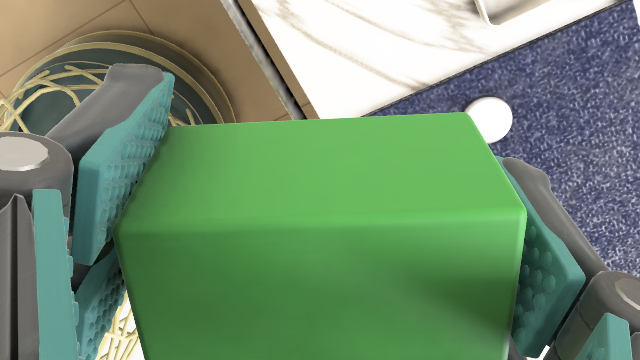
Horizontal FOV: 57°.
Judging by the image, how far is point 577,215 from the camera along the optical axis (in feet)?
2.135

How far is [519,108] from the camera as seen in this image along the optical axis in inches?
23.41

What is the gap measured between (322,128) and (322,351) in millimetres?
47

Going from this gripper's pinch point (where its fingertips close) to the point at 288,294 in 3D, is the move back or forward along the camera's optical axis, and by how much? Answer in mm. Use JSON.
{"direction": "back", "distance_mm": 31}

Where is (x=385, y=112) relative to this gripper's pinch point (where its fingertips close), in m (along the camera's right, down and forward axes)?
(0.068, -0.081, 0.463)

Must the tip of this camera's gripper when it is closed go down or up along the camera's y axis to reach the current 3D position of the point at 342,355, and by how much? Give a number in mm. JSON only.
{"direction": "down", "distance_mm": 20}

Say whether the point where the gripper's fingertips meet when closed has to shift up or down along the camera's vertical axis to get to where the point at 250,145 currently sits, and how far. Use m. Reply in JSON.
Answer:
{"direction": "up", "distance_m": 0.020}

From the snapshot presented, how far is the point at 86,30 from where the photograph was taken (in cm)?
149.8

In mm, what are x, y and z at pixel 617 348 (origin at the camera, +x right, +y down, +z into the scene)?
(43, 24, 85)

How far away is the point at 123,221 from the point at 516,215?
2.58 inches

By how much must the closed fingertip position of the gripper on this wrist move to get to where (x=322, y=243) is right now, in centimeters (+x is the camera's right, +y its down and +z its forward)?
(0.3, -0.2, -3.6)

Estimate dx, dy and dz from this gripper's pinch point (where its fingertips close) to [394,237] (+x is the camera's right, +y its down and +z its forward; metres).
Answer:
(0.015, -0.003, -0.036)

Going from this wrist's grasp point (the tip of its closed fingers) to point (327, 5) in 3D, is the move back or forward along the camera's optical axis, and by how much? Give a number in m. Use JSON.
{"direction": "forward", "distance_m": 0.426}

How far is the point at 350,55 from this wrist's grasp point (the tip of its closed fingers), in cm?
46.8

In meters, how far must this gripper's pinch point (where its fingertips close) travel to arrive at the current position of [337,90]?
0.476

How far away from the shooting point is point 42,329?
0.061m

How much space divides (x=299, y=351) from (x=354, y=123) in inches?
1.98

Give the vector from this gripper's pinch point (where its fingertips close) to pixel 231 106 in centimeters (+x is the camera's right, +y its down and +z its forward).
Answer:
(-23.5, -20.9, 145.0)

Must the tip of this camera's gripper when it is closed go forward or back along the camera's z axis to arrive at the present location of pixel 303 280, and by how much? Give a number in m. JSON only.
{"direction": "back", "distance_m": 0.032}

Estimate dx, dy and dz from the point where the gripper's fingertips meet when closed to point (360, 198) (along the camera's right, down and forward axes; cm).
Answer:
(0.9, -0.9, -3.3)
